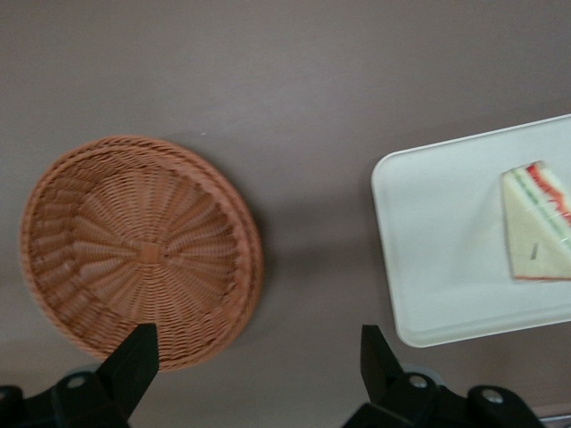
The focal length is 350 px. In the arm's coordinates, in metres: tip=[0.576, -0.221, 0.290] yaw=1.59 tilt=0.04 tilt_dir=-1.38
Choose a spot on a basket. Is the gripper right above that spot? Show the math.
Basket: pixel (137, 235)
Spot straight below the gripper: (286, 220)
Offset right in the picture ≈ -0.191 m
Offset up in the picture ≈ -0.017 m
Picture right, in the arm's axes = (cos(yaw), sin(yaw)) = (cos(1.59), sin(1.59)) = (-0.019, 1.000)
Picture up, in the arm's axes = (-sin(yaw), cos(yaw)) = (-1.000, -0.019)
Move = offset right · picture right + offset up · picture up = -0.191 · (-0.019, 1.000) + (-0.017) · (-1.000, -0.019) = (0.021, -0.191) m
Goal = tip + move = (0.576, -0.221) + (0.021, -0.191) = (0.597, -0.412) m
Distance to move = √(0.021² + (-0.191)²) = 0.192 m
Lined up (within 0.02 m)? 0.192 ≥ 0.02, so no
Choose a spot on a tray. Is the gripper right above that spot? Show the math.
Tray: pixel (455, 292)
Spot straight below the gripper: (286, 220)
Offset right in the picture ≈ 0.223 m
Offset up in the picture ≈ -0.097 m
Picture right, in the arm's axes = (cos(yaw), sin(yaw)) = (cos(1.59), sin(1.59)) = (-0.019, 1.000)
Picture up, in the arm's axes = (-sin(yaw), cos(yaw)) = (-1.000, -0.019)
Move = offset right · picture right + offset up · picture up = 0.223 · (-0.019, 1.000) + (-0.097) · (-1.000, -0.019) = (0.093, 0.225) m
Goal = tip + move = (0.576, -0.221) + (0.093, 0.225) = (0.669, 0.004) m
Distance to move = √(0.093² + 0.225²) = 0.243 m
Lined up (within 0.02 m)? 0.243 ≥ 0.02, so no
